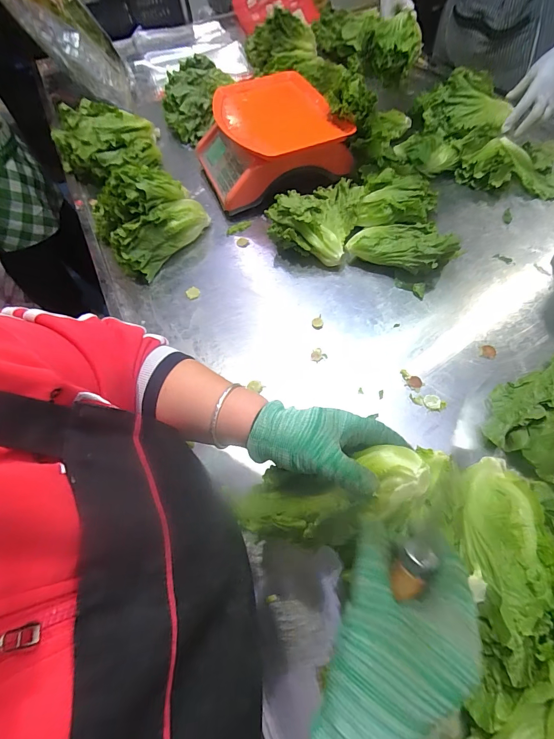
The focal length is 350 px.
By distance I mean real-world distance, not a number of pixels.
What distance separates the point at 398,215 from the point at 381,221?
3.4 centimetres

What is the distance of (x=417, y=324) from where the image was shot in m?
0.564

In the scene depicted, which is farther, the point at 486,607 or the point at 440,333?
the point at 440,333

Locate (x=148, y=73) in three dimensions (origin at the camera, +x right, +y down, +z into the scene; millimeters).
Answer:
(-401, -936, 1080)

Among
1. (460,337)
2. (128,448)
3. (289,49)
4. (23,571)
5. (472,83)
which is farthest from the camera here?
(289,49)

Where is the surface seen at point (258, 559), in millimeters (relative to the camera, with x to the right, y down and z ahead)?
(-20, 224, 423)

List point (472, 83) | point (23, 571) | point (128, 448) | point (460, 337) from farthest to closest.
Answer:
point (472, 83) → point (460, 337) → point (128, 448) → point (23, 571)

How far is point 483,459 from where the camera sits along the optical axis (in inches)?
15.73

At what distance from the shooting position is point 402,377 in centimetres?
52.1

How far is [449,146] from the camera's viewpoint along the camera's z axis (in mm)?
711

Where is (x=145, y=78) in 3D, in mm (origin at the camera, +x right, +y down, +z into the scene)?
(-416, -924, 1087)

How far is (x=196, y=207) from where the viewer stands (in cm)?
68.1

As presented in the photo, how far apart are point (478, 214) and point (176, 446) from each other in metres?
0.749

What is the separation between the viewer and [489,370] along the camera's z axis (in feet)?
1.685

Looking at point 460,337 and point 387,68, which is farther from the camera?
point 387,68

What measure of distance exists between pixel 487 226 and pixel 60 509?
0.812 metres

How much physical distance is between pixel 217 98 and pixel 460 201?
586 millimetres

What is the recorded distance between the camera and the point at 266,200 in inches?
27.74

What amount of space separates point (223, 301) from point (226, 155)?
0.354 m

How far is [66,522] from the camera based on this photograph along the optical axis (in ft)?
0.616

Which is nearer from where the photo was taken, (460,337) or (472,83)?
(460,337)

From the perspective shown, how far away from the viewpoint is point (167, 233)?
0.653m

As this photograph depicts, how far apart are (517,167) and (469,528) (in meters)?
0.757
